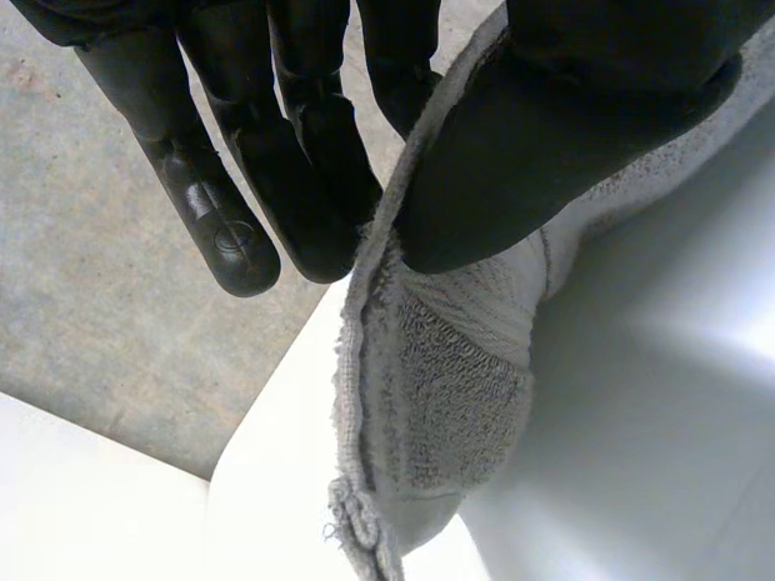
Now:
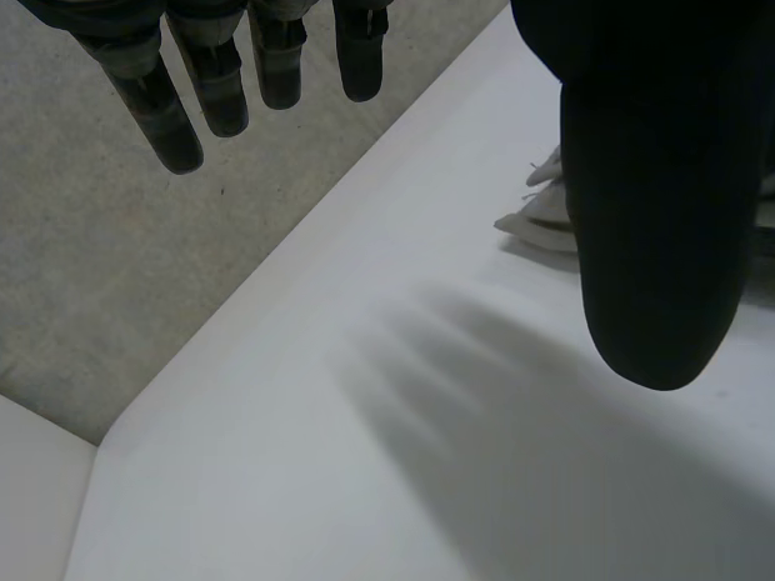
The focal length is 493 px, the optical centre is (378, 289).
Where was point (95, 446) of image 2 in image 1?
[207, 480]
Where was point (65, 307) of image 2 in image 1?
[159, 349]
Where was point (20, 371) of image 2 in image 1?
[128, 417]
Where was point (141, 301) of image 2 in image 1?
[228, 332]
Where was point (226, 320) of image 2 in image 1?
[313, 338]
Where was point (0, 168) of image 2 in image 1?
[83, 225]
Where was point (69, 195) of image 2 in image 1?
[147, 240]
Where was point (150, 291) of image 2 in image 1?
[235, 321]
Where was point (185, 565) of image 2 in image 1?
out of view
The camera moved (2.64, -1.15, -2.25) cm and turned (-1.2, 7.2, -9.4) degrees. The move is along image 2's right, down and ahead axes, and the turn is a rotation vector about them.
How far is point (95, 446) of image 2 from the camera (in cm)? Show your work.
Same point in image 1: (207, 480)
Lens distortion: small
Without the rotation = (207, 480) rotated by (1.2, -7.2, 9.4) degrees = (106, 442)
Shift in x = 106 − 95 = 11 px
Pixels from centre = 106 − 378 = -272 px
Depth = (focal length × move right − pixels from centre × move ahead) / shift = (493 × 2.64 − (-272) × (-2.25)) / 11 = (1301.52 − 612) / 11 = 689.52 / 11 = 62.7 cm
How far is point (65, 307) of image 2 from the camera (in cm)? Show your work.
Same point in image 1: (159, 349)
Lens distortion: small
Without the rotation = (159, 349) rotated by (1.2, -7.2, 9.4) degrees = (74, 298)
Shift in x = 74 − 65 = 9 px, too small to triangulate
Depth ≈ 59.4 cm
